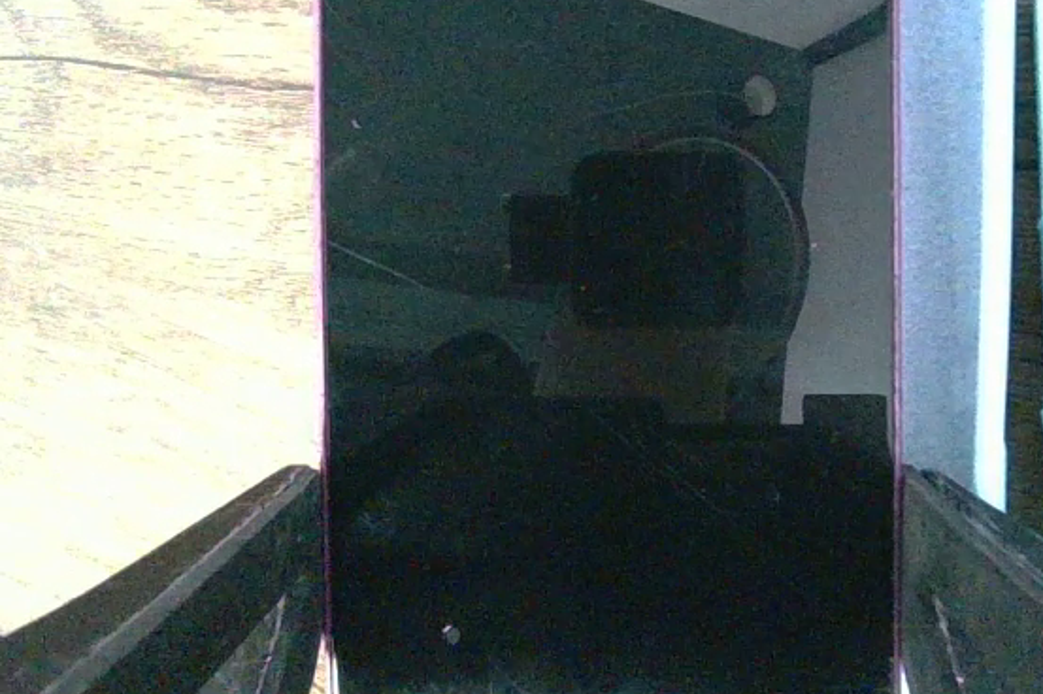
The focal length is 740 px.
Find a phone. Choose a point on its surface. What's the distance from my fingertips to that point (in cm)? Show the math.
Where the fingertips would meet: pixel (611, 516), depth: about 9.5 cm
Phone: pixel (623, 91), depth: about 8.8 cm
Ahead = object depth - fingertip depth = 8.8 - 9.5 = -0.7 cm
Right of the fingertips: about 0.1 cm
Down from the fingertips: about -5.3 cm
Total distance = sqrt(ahead^2 + right^2 + down^2) = sqrt((-0.7)^2 + 0.1^2 + (-5.3)^2) = 5.3 cm
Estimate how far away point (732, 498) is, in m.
0.086
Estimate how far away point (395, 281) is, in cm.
9.0
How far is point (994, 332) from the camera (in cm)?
9.3
